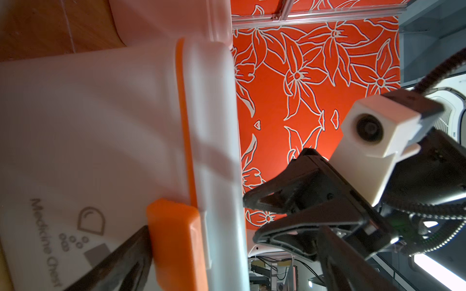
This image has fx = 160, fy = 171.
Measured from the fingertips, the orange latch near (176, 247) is 34 mm away.
